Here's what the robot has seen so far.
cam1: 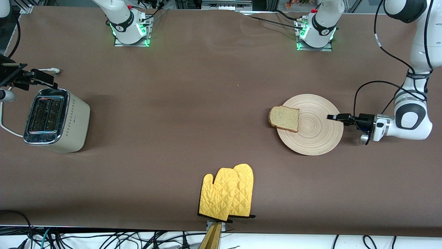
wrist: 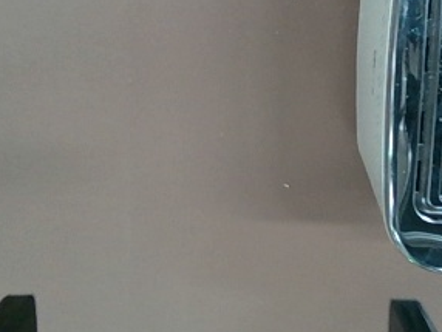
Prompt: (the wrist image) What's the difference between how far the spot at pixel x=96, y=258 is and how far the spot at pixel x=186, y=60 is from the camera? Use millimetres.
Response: 83 mm.

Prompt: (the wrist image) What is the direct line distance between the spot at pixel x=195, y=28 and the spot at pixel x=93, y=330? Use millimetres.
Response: 336 mm.

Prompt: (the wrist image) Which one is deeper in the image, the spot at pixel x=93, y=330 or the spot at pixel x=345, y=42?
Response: The spot at pixel x=93, y=330.

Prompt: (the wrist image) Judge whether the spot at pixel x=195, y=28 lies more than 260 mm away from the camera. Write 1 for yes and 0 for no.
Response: 1

